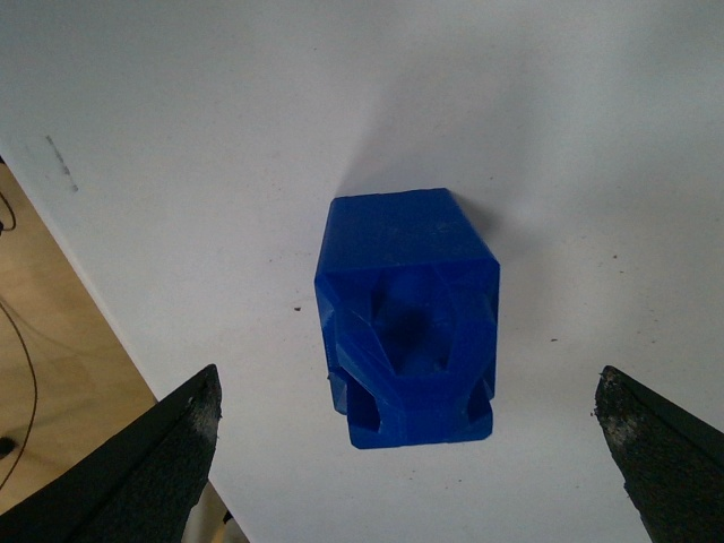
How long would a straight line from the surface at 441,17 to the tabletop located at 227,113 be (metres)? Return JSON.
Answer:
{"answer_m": 0.079}
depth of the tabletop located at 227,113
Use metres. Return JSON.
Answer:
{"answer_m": 0.157}
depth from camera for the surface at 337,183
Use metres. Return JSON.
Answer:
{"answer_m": 0.169}
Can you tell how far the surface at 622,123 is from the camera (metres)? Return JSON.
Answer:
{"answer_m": 0.163}
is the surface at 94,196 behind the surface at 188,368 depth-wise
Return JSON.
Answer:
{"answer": false}
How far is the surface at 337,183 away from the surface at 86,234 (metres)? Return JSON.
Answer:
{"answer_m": 0.101}
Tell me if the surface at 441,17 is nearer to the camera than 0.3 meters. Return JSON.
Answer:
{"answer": true}
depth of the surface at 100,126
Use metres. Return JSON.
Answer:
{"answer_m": 0.158}
